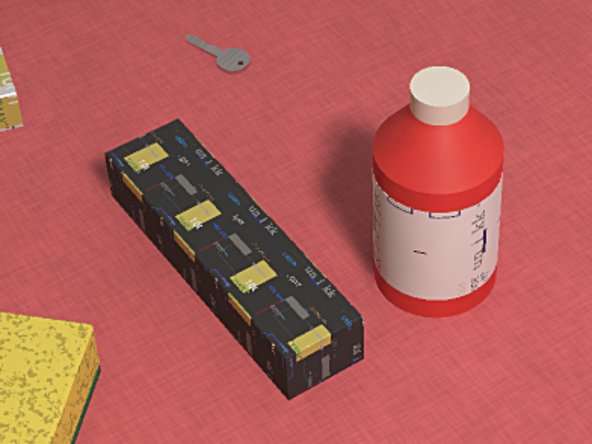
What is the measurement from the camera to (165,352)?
1003mm

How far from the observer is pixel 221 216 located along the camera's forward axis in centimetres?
102.1

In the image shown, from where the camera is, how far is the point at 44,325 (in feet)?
3.18

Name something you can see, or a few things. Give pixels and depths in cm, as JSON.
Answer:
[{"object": "key", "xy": [224, 58], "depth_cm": 115.9}, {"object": "box", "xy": [236, 259], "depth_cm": 99.9}]

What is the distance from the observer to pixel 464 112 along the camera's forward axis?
0.94 meters

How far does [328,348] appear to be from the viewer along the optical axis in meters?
0.97

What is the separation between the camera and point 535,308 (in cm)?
101.4

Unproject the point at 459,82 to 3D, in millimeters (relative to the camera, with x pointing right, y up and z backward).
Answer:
(83, 70, -936)

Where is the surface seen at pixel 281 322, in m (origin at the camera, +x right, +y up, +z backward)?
(-0.007, -0.052, -0.967)

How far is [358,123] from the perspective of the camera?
3.674 ft

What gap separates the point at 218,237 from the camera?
1.01 m
